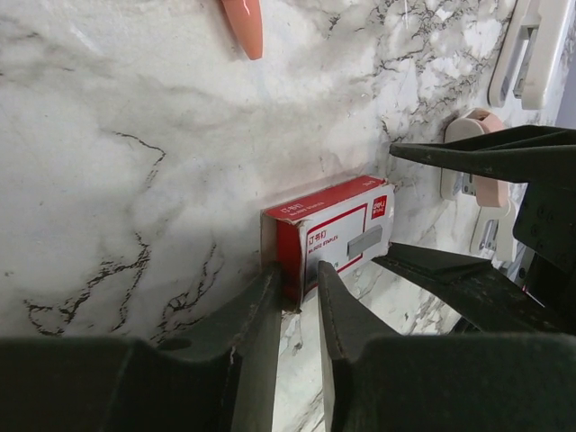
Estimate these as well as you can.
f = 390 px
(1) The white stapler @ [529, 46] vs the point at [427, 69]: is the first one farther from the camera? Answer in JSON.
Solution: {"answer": true}
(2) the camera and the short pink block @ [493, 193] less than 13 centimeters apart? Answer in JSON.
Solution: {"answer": false}
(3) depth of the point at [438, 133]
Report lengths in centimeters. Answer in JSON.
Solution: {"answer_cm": 24.7}
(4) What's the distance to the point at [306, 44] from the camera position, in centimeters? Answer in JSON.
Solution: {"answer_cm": 13.7}
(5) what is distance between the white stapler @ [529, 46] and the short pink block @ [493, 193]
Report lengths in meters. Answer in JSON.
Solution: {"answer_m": 0.134}
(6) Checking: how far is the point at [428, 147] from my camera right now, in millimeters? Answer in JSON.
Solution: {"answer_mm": 177}
